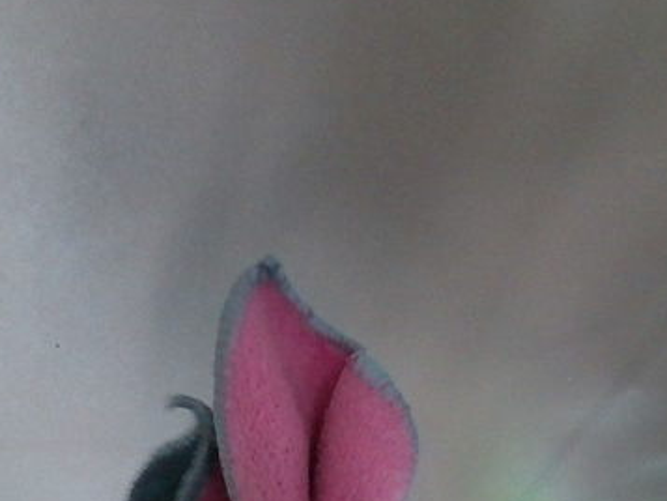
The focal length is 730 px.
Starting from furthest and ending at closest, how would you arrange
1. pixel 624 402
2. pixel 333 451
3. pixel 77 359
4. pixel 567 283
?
1. pixel 624 402
2. pixel 567 283
3. pixel 77 359
4. pixel 333 451

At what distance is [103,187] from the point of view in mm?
386

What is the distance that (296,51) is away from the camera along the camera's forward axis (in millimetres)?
362

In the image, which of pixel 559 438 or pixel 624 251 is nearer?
pixel 624 251

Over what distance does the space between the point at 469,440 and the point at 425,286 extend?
0.189 metres

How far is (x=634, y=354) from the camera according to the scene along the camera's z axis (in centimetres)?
56.2

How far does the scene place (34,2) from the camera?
32.3 centimetres

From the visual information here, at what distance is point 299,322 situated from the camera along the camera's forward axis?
6.48 inches

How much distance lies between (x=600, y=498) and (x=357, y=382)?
25.36 inches

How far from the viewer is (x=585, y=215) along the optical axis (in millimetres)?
462

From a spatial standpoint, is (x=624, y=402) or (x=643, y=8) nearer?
(x=643, y=8)

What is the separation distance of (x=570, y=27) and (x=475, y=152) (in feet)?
0.260

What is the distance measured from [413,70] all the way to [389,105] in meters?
0.022

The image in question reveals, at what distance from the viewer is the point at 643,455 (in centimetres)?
66.4

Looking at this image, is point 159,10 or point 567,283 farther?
point 567,283

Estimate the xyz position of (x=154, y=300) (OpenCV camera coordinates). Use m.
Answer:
(-0.111, 0.031, 0.440)

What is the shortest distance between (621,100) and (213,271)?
25.0 centimetres

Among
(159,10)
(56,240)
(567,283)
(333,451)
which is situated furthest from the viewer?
(567,283)

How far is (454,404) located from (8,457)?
33.8 centimetres

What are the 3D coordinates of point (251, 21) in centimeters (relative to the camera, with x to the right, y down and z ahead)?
(-3.9, -10.6, 34.9)

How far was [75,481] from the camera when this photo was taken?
0.537 m

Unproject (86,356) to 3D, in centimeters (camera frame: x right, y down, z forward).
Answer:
(-16.0, 6.9, 45.7)

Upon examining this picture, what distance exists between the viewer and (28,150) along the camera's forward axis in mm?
365
